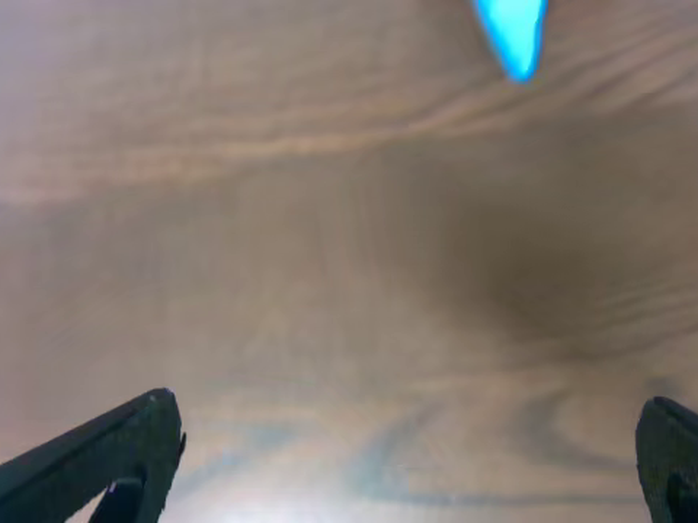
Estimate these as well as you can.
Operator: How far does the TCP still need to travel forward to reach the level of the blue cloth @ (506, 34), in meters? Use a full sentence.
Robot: The fingertips would draw level with the blue cloth @ (506, 34) after a forward move of 0.291 meters.
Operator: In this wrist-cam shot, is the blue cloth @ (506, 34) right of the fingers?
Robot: yes
